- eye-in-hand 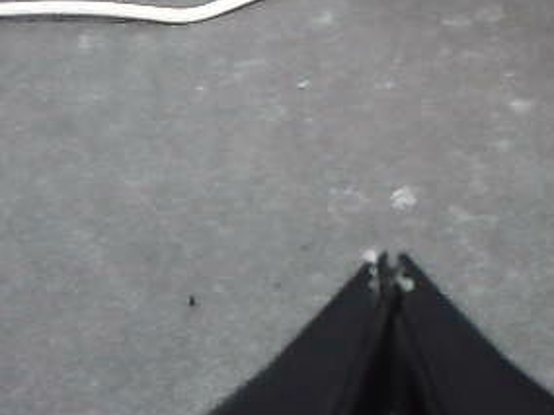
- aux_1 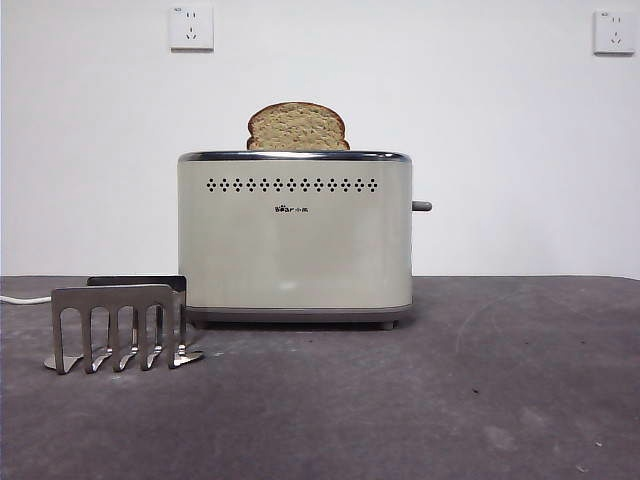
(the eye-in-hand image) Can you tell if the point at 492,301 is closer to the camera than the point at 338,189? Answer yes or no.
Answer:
Yes
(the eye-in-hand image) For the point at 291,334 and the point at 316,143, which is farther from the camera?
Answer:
point at 316,143
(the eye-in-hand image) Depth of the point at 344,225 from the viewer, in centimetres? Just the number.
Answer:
32.0
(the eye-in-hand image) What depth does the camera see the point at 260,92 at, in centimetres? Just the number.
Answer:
40.0
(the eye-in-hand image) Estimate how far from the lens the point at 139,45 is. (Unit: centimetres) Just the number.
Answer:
45.0
